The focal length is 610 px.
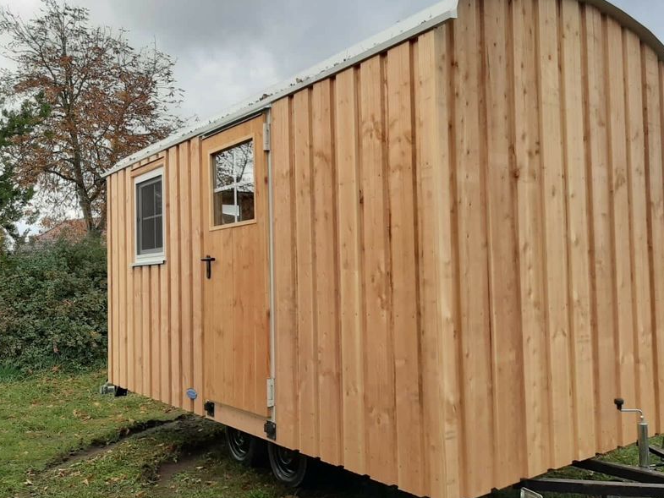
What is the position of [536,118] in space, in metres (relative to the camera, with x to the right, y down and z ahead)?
(1.16, -0.74, 3.37)

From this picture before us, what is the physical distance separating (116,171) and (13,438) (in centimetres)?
309

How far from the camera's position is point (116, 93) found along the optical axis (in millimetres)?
16006

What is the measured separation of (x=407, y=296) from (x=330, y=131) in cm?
117

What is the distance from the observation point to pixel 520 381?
3.17 metres

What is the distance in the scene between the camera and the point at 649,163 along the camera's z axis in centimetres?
401

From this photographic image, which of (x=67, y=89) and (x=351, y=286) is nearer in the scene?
(x=351, y=286)

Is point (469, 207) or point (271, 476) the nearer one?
point (469, 207)

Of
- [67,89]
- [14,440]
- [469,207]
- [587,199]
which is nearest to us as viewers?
[469,207]

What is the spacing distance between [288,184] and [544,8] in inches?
74.0

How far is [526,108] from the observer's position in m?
3.33

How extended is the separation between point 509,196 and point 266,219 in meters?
1.75

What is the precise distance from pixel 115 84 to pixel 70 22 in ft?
6.06

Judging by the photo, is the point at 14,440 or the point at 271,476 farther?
the point at 14,440

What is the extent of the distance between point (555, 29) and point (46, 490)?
508 cm

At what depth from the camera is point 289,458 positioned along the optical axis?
15.5 ft

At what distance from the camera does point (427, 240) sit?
2.91m

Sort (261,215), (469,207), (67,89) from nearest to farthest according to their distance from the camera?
1. (469,207)
2. (261,215)
3. (67,89)

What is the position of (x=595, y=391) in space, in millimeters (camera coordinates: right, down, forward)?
(1562, 849, 3528)

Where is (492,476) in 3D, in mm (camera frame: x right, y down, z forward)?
(808, 1144, 3007)

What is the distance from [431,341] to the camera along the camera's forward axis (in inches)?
113

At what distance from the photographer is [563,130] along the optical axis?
3.50 metres

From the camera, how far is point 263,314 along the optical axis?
4.26 meters
